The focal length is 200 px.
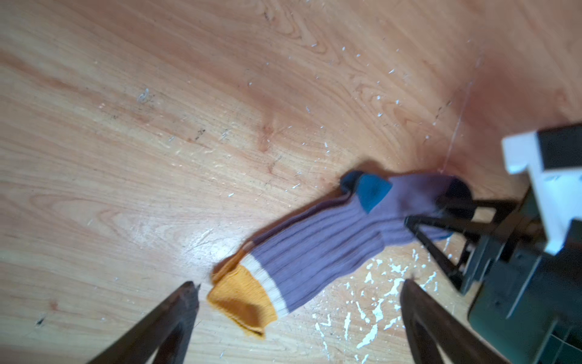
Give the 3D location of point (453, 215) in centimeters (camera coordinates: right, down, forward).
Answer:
(20.2, 4.9, 26.2)

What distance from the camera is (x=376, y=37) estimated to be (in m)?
0.222

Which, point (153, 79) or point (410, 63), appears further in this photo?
point (410, 63)

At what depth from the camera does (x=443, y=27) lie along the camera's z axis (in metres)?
0.246

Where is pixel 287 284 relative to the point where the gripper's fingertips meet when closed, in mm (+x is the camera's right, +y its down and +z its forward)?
(-8, 59, 127)

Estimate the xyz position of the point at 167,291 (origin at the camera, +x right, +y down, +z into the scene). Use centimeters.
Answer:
(-12.3, 10.3, 19.4)

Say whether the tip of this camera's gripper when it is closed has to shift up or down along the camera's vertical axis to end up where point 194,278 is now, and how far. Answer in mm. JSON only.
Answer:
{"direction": "down", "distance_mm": 44}

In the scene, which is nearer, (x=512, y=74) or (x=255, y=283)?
(x=255, y=283)

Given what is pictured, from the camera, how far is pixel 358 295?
0.868 ft

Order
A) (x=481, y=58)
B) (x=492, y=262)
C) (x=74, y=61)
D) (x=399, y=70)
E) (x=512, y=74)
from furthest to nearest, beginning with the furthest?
(x=512, y=74), (x=481, y=58), (x=399, y=70), (x=492, y=262), (x=74, y=61)

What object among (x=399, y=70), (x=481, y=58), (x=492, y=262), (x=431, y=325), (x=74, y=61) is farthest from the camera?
(x=481, y=58)

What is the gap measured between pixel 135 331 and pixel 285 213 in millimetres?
160

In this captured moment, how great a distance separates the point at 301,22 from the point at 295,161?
0.411 ft

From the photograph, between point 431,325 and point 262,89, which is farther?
point 262,89

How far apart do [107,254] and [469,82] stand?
44.4cm

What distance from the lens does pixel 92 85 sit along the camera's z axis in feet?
0.514

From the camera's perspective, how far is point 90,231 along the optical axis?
0.169 m

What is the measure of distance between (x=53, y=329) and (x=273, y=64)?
28.7cm

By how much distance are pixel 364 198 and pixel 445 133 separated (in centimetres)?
14.9

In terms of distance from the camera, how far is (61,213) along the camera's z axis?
0.162 m

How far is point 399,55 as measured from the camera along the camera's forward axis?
234 mm

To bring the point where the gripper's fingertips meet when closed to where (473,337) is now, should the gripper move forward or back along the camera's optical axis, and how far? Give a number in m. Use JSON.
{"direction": "back", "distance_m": 0.031}

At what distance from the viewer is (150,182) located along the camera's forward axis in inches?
6.98

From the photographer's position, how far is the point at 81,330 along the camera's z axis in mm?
178

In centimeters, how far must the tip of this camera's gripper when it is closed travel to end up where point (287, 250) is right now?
12.6

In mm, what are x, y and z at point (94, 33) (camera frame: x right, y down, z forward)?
(-151, -99, 153)

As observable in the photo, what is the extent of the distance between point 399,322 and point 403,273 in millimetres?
73
